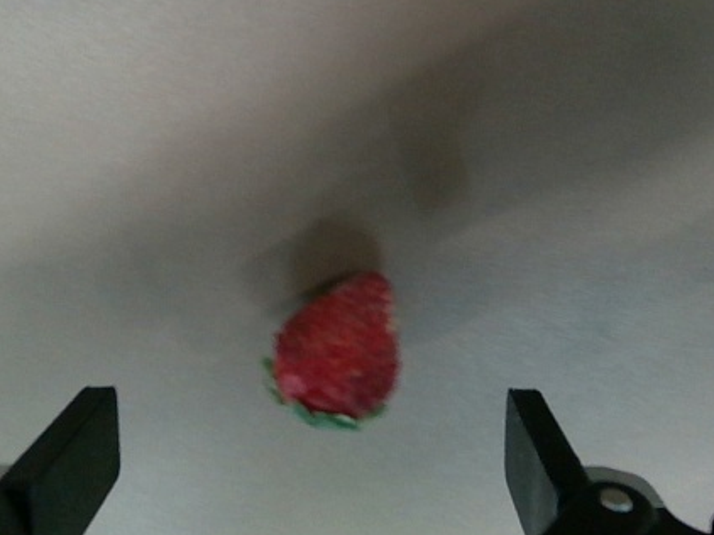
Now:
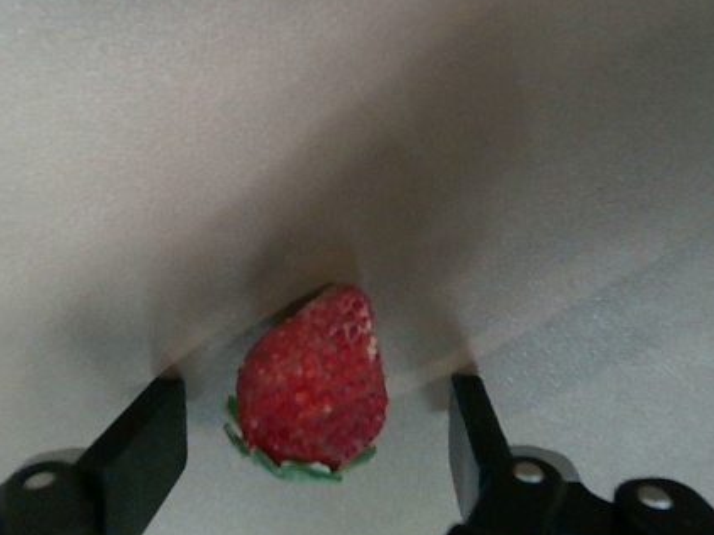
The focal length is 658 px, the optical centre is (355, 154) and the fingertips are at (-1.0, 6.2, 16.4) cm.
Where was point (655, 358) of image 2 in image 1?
[612, 348]
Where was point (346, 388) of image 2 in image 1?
[372, 357]
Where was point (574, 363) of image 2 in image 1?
[547, 347]
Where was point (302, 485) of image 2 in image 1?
[329, 431]
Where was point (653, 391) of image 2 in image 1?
[607, 375]
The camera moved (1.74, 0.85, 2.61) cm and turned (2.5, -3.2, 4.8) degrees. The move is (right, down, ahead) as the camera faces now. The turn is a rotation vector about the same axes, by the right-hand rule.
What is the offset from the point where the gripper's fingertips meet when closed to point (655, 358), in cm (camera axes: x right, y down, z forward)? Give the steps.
Match in image 1: (612, 348)
Lens distortion: small
Corrected for the turn = (612, 348) rotated by (-2.5, 3.2, -4.8) degrees = (676, 360)
Disparity in x = 676 − 655 = 21 px
Pixels from centre = 676 − 355 = 321 px
Depth = (focal length × move right − pixels from centre × move ahead) ÷ disparity = (658 × 1.74 − 321 × 2.61) ÷ 21 = (1144.92 − 837.81) ÷ 21 = 307.11 ÷ 21 = 14.6 cm
Right of the camera = (x − centre x) × depth ÷ focal length = (655 − 355) × 14.6 ÷ 658 = 6.7 cm
Down from the camera = (y − centre y) × depth ÷ focal length = (358 − 154) × 14.6 ÷ 658 = 4.5 cm
Offset = (right, down, depth) − fingertips = (6.7, 4.5, 14.6) − (-1.0, 6.2, 16.4) = (7.7, -1.7, -1.8) cm
Between the fingers? no
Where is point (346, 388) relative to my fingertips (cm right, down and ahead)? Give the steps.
Match in image 1: (372, 357)
Lens distortion: small
Corrected for the turn = (372, 357) rotated by (-2.5, 3.2, -4.8) degrees = (428, 386)
Disparity in x = 428 − 346 = 82 px
Pixels from centre = 428 − 355 = 73 px
Depth = (focal length × move right − pixels from centre × move ahead) ÷ disparity = (658 × 1.74 − 73 × 2.61) ÷ 82 = (1144.92 − 190.53) ÷ 82 = 954.39 ÷ 82 = 11.6 cm
Right of the camera = (x − centre x) × depth ÷ focal length = (346 − 355) × 11.6 ÷ 658 = -0.2 cm
Down from the camera = (y − centre y) × depth ÷ focal length = (388 − 154) × 11.6 ÷ 658 = 4.1 cm
Offset = (right, down, depth) − fingertips = (-0.2, 4.1, 11.6) − (-1.0, 6.2, 16.4) = (0.8, -2.1, -4.8) cm
Between the fingers? no
